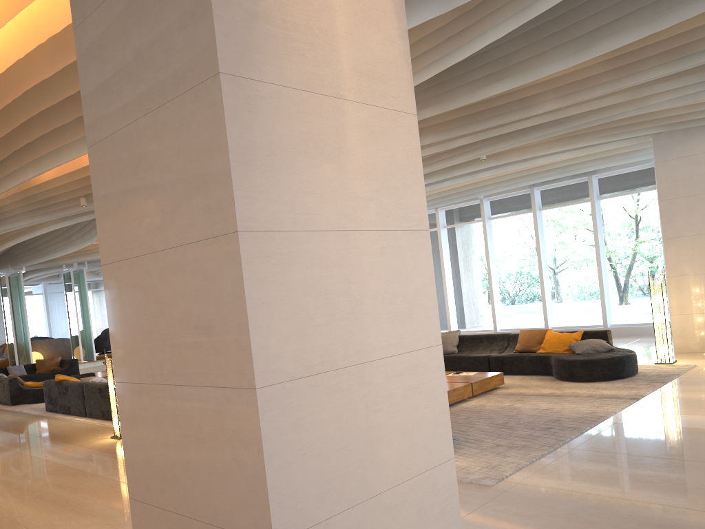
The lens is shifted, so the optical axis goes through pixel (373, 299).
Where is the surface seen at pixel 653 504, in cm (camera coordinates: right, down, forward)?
(182, 133, 396)

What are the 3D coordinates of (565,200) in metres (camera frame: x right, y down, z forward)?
(4.35, -2.26, 13.85)

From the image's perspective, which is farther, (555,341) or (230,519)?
(555,341)

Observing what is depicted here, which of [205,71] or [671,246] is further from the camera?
[671,246]

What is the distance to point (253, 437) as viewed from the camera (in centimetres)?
245

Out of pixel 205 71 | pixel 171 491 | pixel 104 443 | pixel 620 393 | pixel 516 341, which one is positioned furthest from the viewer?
pixel 516 341

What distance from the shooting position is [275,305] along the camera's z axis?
2513 millimetres

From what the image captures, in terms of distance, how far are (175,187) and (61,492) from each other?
14.5 feet

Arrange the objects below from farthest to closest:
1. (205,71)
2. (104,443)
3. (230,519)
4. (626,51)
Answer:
(104,443) > (626,51) > (230,519) > (205,71)

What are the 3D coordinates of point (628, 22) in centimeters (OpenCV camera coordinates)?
(220, -239, 527)

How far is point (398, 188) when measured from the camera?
3.14 m

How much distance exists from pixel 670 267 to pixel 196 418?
9.24m

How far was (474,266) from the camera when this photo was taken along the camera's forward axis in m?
15.6

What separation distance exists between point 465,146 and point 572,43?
3945mm

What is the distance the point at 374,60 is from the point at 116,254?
163 centimetres

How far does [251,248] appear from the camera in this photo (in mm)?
2443

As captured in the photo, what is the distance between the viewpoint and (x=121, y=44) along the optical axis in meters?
2.89

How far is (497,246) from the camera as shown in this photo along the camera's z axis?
15.1 meters

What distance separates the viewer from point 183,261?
8.82 ft

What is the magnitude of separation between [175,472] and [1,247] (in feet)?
46.9

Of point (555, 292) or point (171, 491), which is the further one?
point (555, 292)

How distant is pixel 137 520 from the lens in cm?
322

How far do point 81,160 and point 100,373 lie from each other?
25.6 ft
